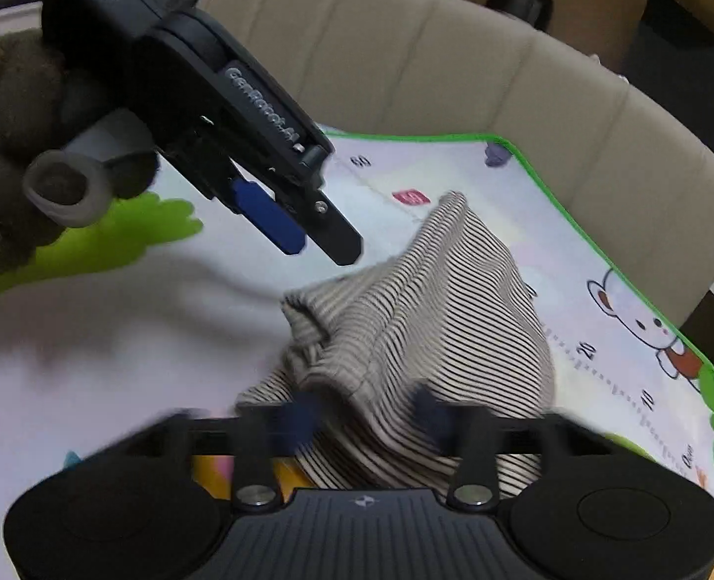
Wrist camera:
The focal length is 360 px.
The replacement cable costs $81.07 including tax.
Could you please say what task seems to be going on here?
Grippers seem to be handling or folding a striped piece of fabric.

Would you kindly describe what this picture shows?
A black gripper camera view shows a crumpled striped cloth on a white mat with colourful cartoon prints, with another gripper at the upper left and a beige padded surface behind.

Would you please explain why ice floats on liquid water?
Ice floats because it is less dense than liquid water.

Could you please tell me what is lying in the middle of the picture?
A striped piece of fabric

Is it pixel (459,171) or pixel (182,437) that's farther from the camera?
The farther one is pixel (459,171).

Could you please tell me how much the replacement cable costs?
$81.07

